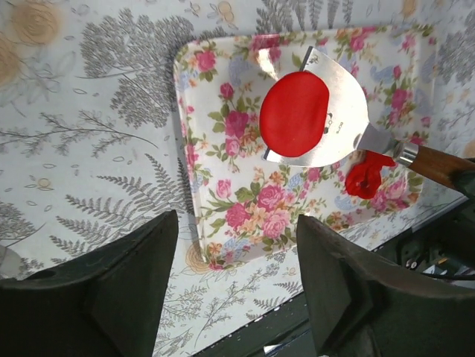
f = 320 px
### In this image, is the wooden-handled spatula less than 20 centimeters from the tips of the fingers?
yes

